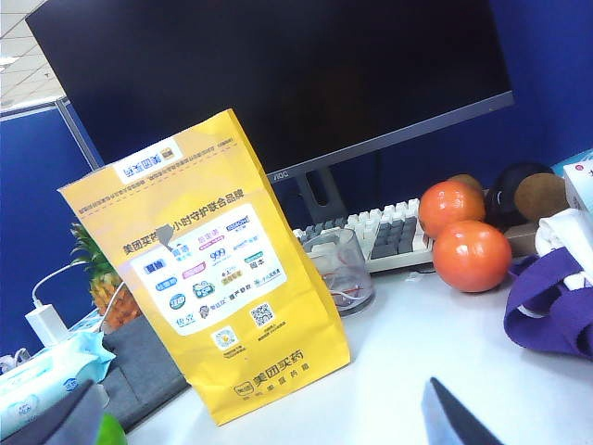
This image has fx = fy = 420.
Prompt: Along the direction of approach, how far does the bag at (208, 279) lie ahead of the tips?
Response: 23.5 centimeters

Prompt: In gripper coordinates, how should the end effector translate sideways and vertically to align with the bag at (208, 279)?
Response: left: 8.0 centimeters, down: 16.4 centimeters

